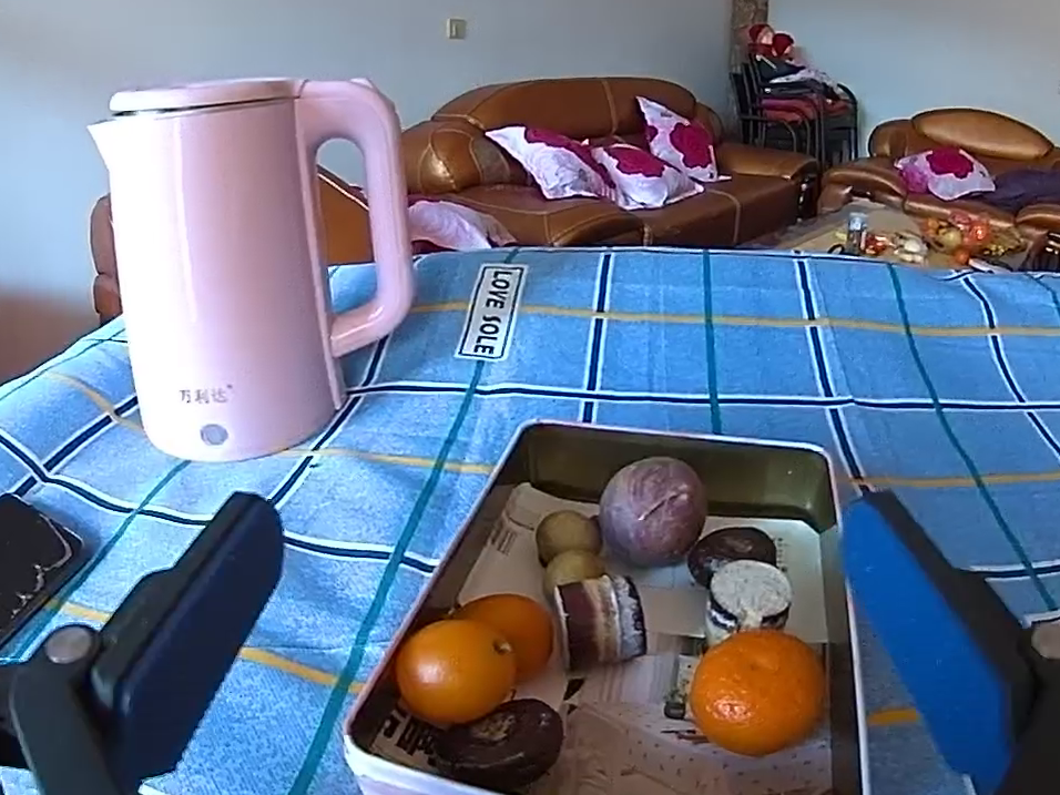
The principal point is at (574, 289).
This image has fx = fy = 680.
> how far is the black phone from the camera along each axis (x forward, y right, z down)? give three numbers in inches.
[9.2, -10.6, 4.9]
